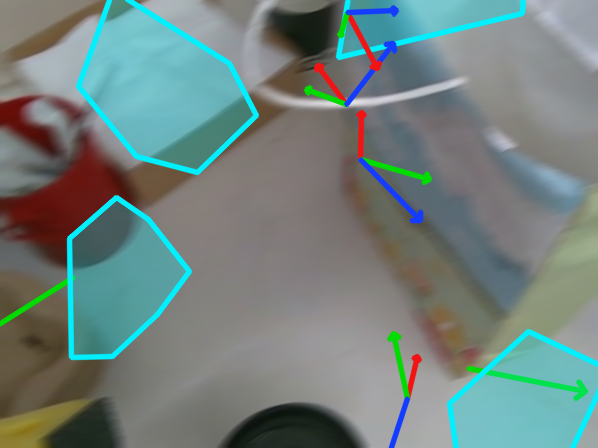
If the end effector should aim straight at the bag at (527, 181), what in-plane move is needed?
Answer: right 6.5 centimetres, up 0.2 centimetres
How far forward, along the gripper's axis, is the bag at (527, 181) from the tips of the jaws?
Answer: 12.4 centimetres
